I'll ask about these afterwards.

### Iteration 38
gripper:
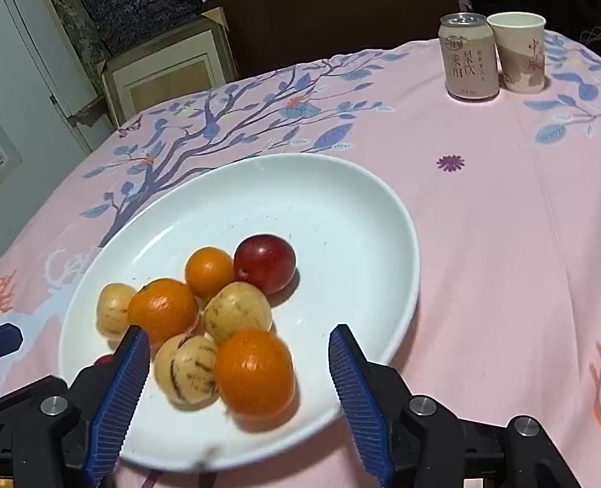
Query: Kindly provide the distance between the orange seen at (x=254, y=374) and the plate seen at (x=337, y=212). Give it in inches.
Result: 5.9 inches.

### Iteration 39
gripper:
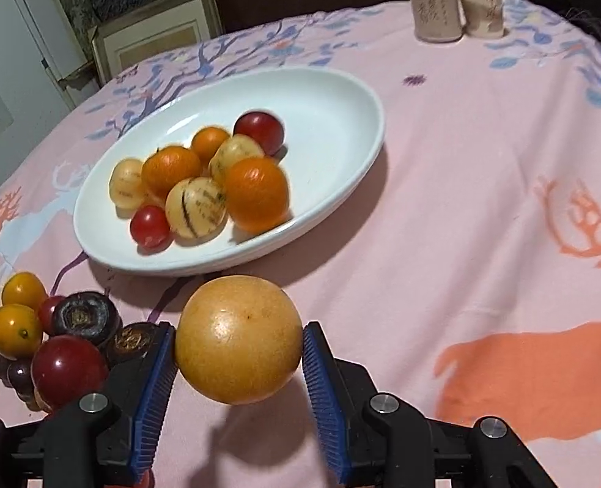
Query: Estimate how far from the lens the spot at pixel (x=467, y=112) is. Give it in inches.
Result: 11.4 inches.

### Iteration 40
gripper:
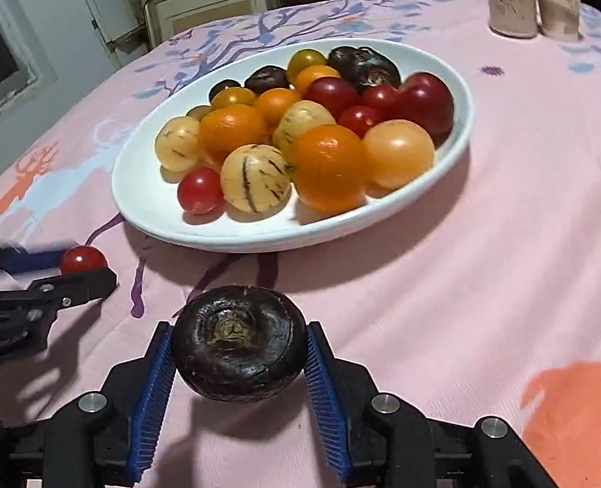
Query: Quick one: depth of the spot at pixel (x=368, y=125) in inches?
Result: 8.4 inches.
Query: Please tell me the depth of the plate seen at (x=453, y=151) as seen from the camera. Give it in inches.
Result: 6.8 inches.
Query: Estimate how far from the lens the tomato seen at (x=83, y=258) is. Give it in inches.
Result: 7.8 inches.
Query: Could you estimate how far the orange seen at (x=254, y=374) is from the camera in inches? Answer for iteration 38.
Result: 6.3 inches.
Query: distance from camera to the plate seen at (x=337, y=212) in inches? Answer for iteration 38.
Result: 10.9 inches.
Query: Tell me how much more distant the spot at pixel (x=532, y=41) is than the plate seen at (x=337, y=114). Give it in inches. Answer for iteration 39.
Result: 2.3 inches.
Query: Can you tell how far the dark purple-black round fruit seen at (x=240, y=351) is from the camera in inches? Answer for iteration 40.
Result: 4.2 inches.
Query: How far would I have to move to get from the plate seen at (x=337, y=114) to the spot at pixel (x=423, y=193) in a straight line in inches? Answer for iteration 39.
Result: 4.4 inches.
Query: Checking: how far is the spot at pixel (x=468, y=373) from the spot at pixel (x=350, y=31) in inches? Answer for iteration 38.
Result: 48.7 inches.
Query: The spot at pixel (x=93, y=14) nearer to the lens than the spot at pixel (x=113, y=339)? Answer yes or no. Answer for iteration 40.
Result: No.
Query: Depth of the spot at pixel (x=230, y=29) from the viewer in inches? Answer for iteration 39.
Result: 49.9 inches.
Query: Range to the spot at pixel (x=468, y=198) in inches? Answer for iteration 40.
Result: 7.8 inches.
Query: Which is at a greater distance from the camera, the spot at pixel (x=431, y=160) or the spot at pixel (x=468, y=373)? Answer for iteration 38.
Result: The spot at pixel (x=431, y=160).
